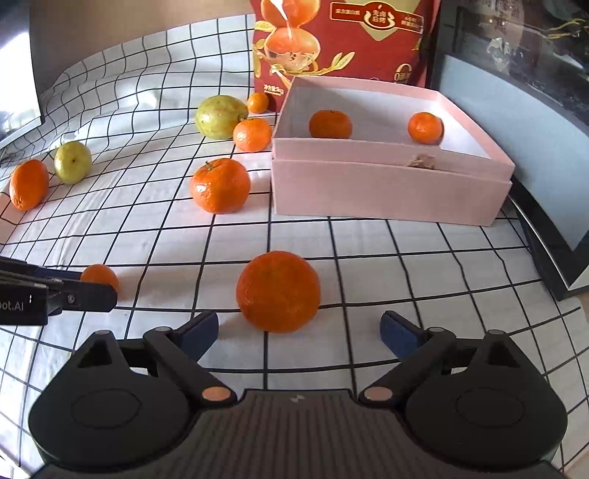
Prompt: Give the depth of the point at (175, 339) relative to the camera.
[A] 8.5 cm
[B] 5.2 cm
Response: [A] 8.5 cm

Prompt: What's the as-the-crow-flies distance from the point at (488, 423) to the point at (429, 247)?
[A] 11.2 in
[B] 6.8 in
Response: [B] 6.8 in

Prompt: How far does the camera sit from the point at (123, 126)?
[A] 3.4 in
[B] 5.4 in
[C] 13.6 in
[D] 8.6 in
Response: [C] 13.6 in

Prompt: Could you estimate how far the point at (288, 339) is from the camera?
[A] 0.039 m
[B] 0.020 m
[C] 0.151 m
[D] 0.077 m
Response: [C] 0.151 m

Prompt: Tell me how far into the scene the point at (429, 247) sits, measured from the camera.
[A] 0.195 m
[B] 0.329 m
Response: [A] 0.195 m

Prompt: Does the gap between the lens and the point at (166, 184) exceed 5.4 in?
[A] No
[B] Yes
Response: [B] Yes

